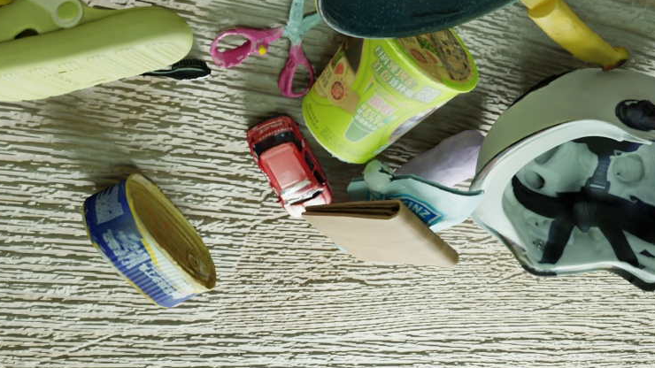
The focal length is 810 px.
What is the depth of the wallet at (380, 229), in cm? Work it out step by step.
Edges: (303, 213), (457, 260)
Actual size ≈ 14.6 cm
Apparent size = √((457 − 303)² + (260 − 213)²) = 161 px
Depth = focal length × actual size ÷ apparent size = 810 × 14.6 ÷ 161 = 73.5 cm
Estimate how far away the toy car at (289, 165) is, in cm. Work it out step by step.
Edges: (264, 120), (311, 206)
Actual size ≈ 9.0 cm
Apparent size = √((311 − 264)² + (206 − 120)²) = 98 px
Depth = focal length × actual size ÷ apparent size = 810 × 9.0 ÷ 98 = 74.4 cm
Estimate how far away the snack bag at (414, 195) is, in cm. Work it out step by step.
Edges: (352, 179), (471, 214)
Actual size ≈ 11.6 cm
Apparent size = √((471 − 352)² + (214 − 179)²) = 124 px
Depth = focal length × actual size ÷ apparent size = 810 × 11.6 ÷ 124 = 75.8 cm
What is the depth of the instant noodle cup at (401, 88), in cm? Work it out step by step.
Edges: (310, 132), (455, 32)
Actual size ≈ 14.7 cm
Apparent size = √((455 − 310)² + (132 − 32)²) = 176 px
Depth = focal length × actual size ÷ apparent size = 810 × 14.7 ÷ 176 = 67.7 cm
